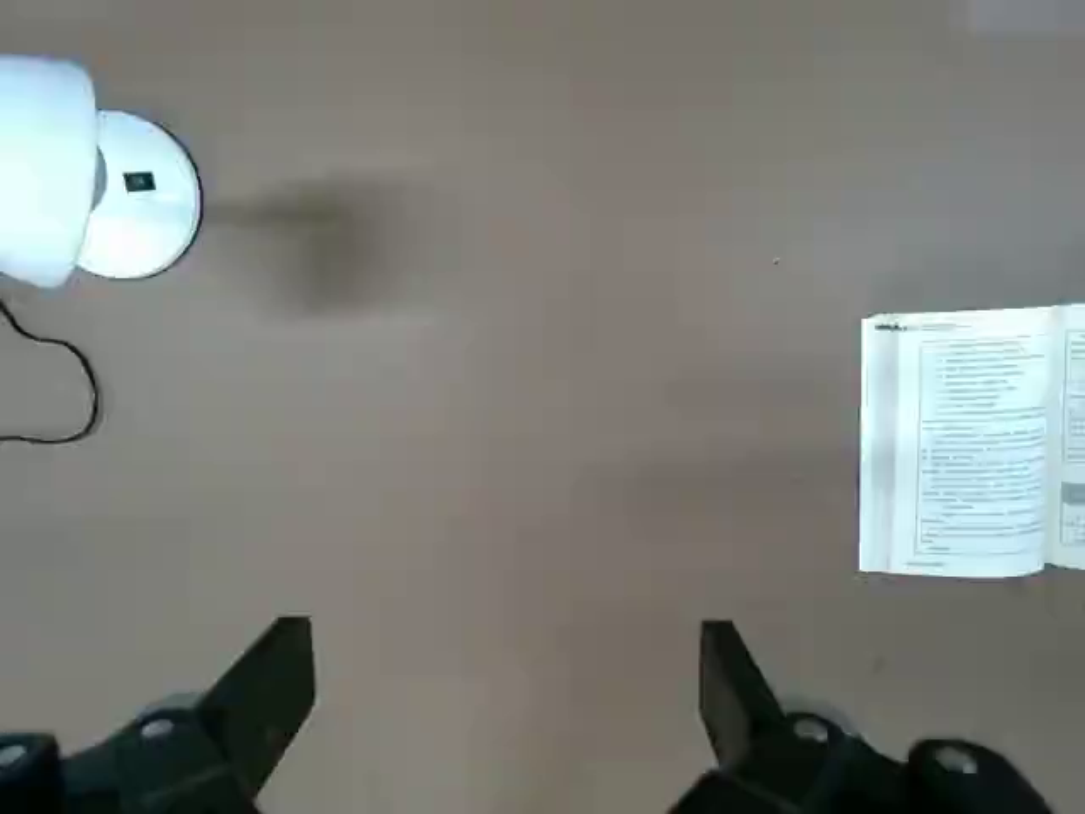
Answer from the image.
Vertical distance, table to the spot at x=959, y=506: 31 millimeters.
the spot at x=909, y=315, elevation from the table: 23 millimeters.
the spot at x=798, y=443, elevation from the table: 0 millimeters.
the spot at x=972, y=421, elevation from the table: 35 millimeters.
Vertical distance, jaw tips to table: 448 millimeters.
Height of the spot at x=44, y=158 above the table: 287 millimeters.
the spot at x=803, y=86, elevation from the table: 0 millimeters.
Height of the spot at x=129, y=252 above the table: 15 millimeters.
